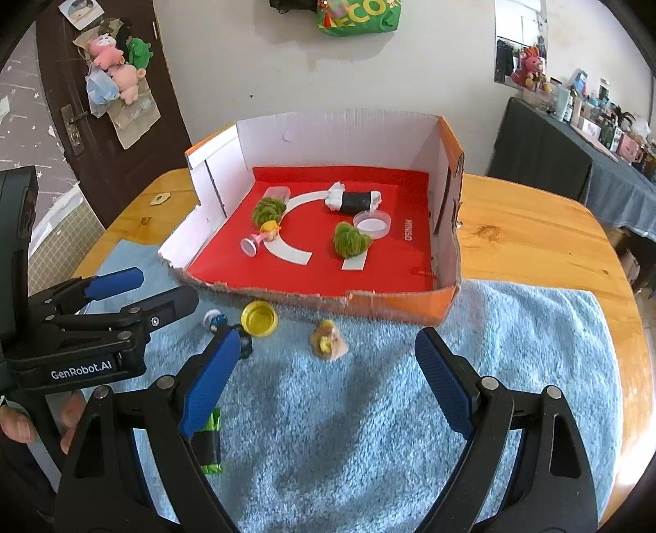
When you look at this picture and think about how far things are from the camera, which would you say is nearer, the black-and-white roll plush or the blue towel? Going with the blue towel.
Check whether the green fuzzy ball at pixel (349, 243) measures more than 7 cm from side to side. No
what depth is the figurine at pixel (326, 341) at That's 17.8 cm.
